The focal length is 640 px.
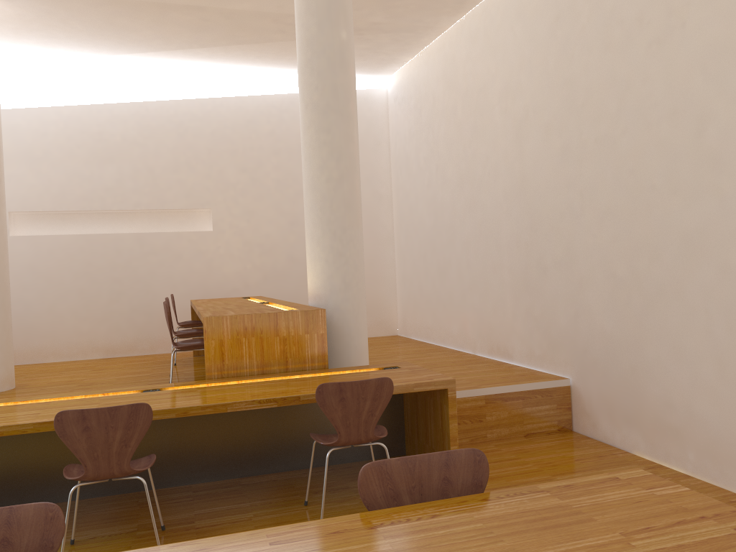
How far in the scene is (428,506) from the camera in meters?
1.65

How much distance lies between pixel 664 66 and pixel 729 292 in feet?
4.33

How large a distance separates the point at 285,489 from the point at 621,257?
2.48 meters

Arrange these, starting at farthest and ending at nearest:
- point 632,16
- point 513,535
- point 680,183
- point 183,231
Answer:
1. point 183,231
2. point 632,16
3. point 680,183
4. point 513,535

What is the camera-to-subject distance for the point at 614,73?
13.1 feet

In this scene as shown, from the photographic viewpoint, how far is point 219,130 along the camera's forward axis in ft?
24.4

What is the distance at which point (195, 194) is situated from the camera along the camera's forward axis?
290 inches

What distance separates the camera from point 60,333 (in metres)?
6.94

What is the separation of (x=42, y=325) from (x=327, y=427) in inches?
172

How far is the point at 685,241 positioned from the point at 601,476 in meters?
2.13

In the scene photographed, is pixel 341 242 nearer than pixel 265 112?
Yes

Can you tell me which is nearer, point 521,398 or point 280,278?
point 521,398

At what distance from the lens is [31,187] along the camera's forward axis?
6.87 metres

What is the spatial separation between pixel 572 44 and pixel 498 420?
2637mm

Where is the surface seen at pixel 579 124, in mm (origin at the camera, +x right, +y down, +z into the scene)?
(1441, -1030, 4340)

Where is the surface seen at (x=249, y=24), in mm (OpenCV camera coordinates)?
(-1112, -2370, 5996)

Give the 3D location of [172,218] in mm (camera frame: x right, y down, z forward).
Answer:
(-2303, -672, 7496)

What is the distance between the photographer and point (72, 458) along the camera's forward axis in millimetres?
3581

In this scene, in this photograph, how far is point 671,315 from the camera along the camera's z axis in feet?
11.9

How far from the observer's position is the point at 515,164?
516cm

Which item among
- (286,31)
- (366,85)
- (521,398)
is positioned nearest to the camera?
(521,398)

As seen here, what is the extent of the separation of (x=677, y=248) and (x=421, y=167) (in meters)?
3.86

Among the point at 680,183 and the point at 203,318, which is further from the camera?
the point at 203,318
